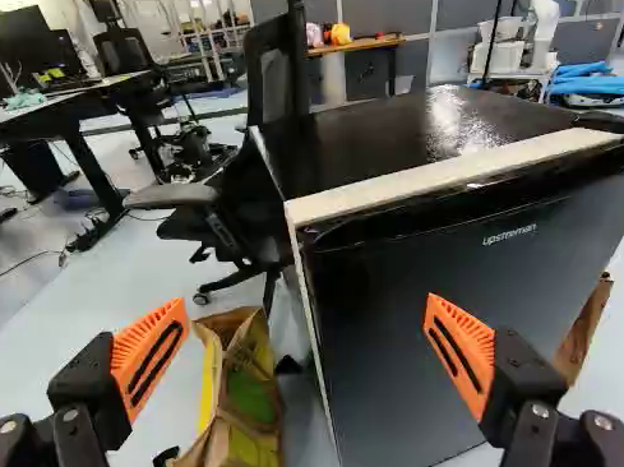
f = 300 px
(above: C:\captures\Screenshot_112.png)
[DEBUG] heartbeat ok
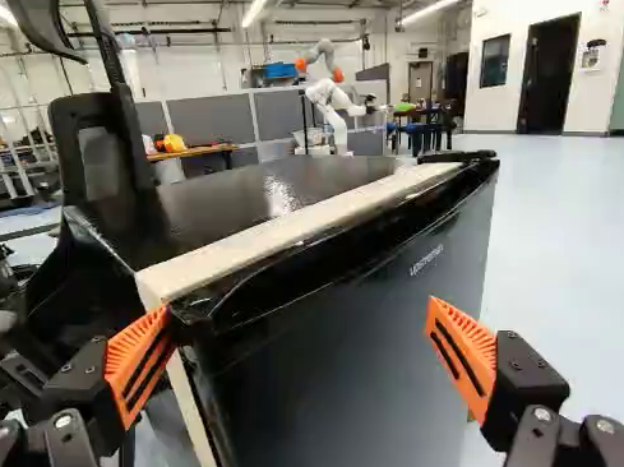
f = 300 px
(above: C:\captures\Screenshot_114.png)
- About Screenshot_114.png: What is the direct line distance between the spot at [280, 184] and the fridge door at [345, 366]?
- 25 cm
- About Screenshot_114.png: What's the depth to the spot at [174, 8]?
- 551 cm
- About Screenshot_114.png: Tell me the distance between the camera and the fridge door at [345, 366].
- 23 cm
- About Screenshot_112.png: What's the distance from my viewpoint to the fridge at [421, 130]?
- 46 cm
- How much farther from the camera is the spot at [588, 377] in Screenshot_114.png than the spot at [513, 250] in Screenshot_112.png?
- 66 cm
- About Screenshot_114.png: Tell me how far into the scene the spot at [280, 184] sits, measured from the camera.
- 40 cm
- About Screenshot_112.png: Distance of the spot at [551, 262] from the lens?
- 40 cm
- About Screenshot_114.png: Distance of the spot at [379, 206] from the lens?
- 28 cm
